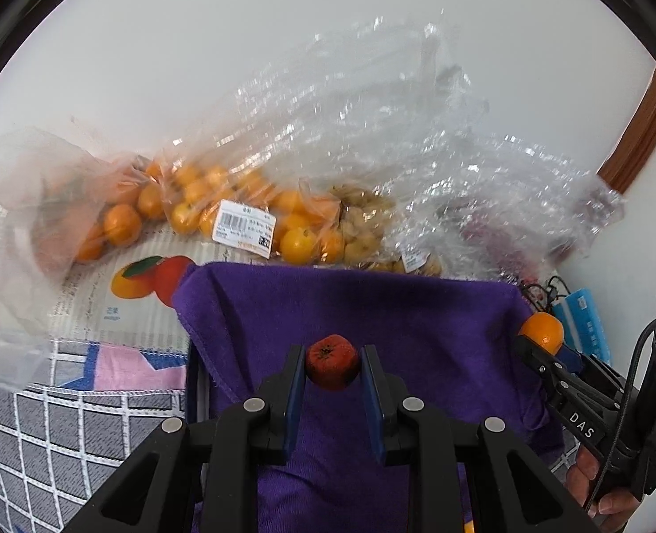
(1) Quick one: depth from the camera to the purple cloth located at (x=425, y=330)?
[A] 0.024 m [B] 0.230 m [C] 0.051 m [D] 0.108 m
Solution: B
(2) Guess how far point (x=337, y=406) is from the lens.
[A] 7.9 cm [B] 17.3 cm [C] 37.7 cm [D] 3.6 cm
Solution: B
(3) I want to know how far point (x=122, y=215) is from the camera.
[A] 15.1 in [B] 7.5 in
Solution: B
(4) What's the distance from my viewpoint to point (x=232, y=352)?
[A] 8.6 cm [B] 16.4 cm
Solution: B
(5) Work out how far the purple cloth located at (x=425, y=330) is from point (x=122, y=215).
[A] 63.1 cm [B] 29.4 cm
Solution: B
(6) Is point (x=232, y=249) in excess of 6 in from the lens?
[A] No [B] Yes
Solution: B
